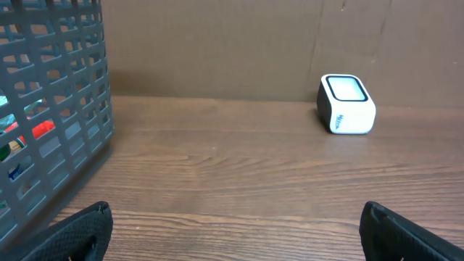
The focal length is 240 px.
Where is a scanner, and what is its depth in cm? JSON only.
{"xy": [347, 105], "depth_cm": 45.8}
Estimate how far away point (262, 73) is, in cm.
59.9
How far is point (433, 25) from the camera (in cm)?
52.0
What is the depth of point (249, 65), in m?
0.59
